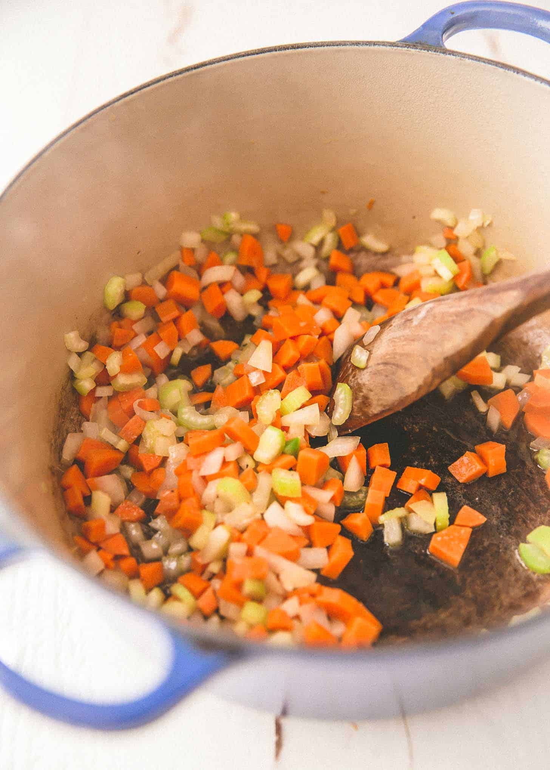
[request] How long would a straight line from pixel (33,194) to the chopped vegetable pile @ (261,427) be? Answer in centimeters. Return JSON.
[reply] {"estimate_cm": 10.7}
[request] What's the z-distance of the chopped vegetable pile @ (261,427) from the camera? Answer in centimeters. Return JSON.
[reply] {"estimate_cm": 31.9}
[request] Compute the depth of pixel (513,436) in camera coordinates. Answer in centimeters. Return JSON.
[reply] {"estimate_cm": 32.7}
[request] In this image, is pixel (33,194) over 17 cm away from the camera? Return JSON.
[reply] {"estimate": true}
